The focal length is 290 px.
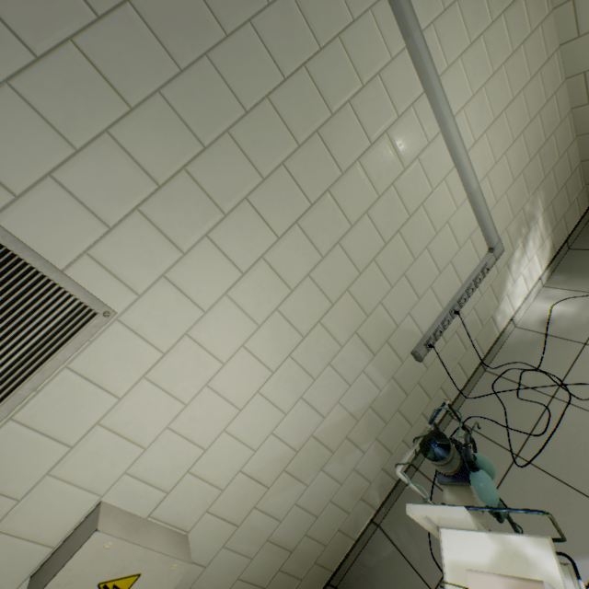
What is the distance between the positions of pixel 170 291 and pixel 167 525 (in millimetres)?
1172

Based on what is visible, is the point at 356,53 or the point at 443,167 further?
the point at 443,167

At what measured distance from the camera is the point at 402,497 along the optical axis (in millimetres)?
2238

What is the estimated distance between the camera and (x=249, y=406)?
5.08ft

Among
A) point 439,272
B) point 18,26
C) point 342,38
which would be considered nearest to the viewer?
point 18,26

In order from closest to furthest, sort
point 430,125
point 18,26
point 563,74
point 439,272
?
1. point 18,26
2. point 430,125
3. point 439,272
4. point 563,74

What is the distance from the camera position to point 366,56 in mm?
1504

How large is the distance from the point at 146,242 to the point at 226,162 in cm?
48

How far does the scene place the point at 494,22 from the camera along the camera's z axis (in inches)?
73.8

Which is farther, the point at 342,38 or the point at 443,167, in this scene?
the point at 443,167

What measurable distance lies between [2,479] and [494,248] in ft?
9.95

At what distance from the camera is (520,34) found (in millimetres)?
2006

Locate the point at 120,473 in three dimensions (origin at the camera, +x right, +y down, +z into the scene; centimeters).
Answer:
(-77, 79, 131)

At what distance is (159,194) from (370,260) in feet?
3.81

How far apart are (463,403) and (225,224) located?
237cm

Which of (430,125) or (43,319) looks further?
(430,125)

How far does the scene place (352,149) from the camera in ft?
5.12

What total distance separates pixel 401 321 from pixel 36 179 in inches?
76.8

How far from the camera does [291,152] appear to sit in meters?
1.41

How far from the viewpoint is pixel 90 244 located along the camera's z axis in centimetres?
111

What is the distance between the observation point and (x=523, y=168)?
2289 millimetres

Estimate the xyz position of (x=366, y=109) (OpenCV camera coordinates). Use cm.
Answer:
(38, -98, 156)

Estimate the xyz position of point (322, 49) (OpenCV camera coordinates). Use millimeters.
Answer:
(133, -1158, 1391)
